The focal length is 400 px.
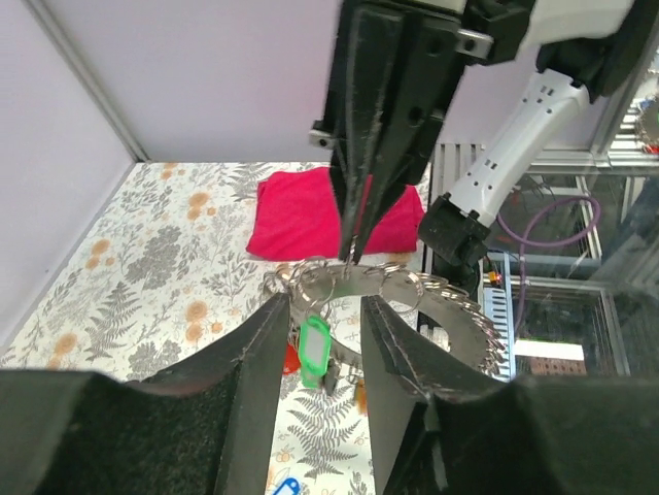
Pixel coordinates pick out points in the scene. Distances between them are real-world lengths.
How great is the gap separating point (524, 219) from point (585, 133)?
21.3cm

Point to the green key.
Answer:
(314, 351)

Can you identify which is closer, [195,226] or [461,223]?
[461,223]

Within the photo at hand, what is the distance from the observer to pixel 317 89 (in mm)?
779

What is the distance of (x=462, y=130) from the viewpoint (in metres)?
0.807

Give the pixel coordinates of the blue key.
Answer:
(285, 485)

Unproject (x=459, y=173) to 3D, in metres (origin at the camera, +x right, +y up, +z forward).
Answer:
(0.245, 0.152, 0.766)

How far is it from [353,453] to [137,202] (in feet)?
2.290

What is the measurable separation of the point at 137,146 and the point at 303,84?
48.1 centimetres

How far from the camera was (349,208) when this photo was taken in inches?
8.17

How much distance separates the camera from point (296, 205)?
0.770 metres

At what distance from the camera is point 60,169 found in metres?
0.816

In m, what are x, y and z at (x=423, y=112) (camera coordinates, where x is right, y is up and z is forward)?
(0.046, 0.071, 0.202)

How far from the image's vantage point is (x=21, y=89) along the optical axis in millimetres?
731

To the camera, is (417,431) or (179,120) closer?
(417,431)

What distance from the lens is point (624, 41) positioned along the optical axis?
0.416m

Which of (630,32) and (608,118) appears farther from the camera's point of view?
(608,118)

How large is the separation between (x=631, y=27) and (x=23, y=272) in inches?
39.36

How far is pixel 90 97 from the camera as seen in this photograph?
34.35 inches
